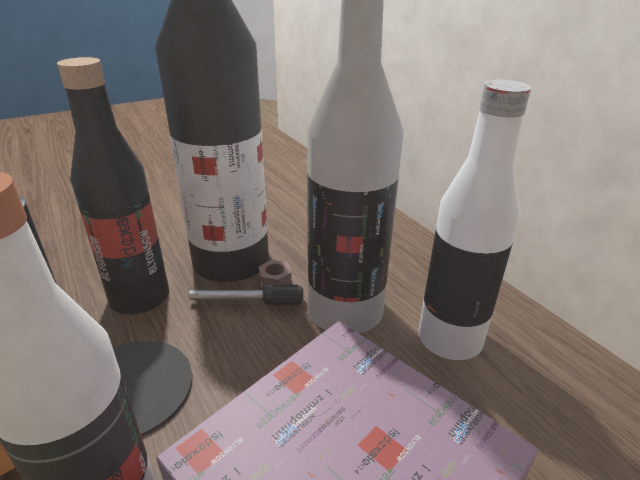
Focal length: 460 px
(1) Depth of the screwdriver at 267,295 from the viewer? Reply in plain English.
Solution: Maybe 0.456m.
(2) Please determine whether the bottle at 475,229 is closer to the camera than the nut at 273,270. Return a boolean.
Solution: true
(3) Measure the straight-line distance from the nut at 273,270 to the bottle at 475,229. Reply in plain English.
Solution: Around 0.238m, point to point.
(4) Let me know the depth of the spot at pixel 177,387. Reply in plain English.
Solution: It's about 0.376m away.
